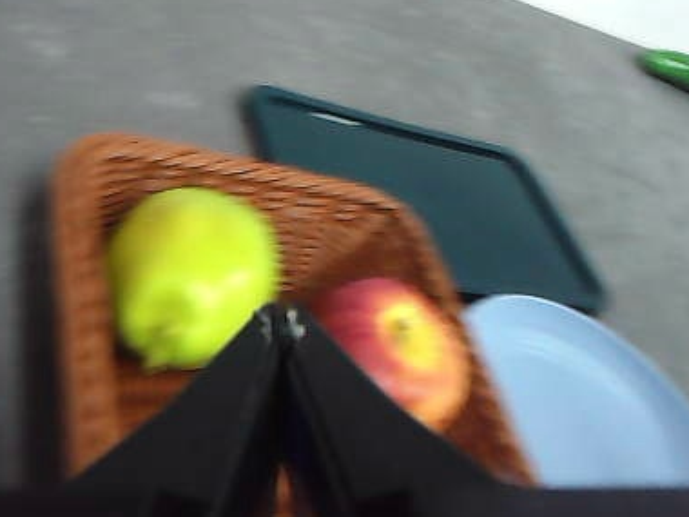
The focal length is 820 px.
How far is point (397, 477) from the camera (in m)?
0.08
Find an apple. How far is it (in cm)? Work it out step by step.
Position in the image: (379, 318)
Edge pixels: (345, 285), (463, 403)
Apparent size = sqrt((463 - 345)^2 + (403 - 285)^2) = 167 px
True size ≈ 6.7 cm
Distance = focal length * true size / apparent size = 820 * 6.7 / 167 = 32.9 cm
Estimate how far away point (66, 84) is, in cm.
46.8
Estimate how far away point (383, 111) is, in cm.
63.2
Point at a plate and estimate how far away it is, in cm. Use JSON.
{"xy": [601, 418], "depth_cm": 49.1}
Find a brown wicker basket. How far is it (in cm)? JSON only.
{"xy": [343, 231], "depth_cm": 42.6}
